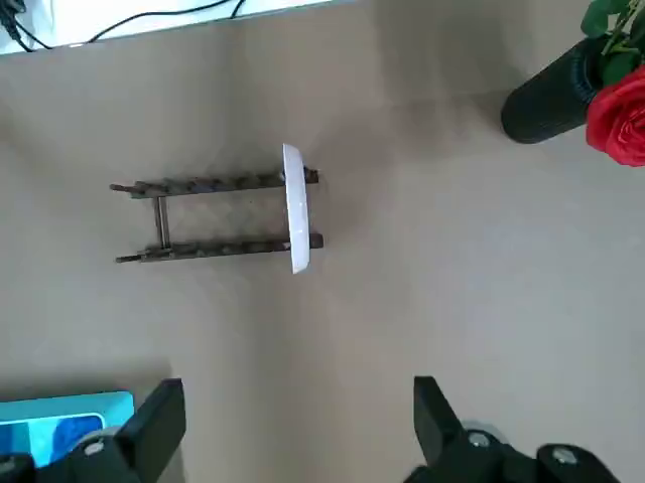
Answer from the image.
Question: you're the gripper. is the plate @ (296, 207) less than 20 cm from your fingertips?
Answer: Nope.

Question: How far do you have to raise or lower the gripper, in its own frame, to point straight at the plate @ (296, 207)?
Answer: Up 6.0 cm.

